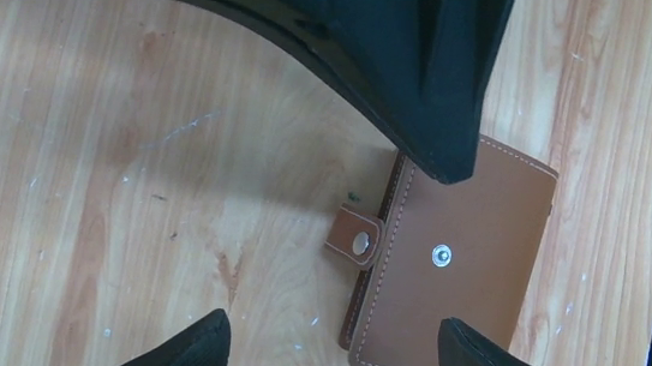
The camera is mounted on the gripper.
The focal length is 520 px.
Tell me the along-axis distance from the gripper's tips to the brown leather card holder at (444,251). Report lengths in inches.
2

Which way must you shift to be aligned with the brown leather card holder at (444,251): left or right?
right

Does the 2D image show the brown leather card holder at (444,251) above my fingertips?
yes

